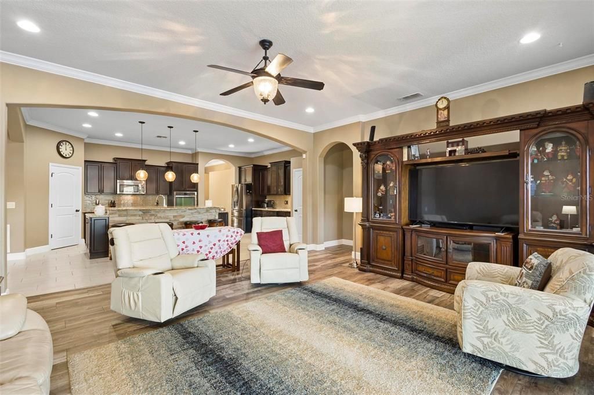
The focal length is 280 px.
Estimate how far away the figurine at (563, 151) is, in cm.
322.1
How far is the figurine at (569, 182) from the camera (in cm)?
317.0
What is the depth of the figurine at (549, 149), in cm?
329.5
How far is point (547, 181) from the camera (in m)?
3.310
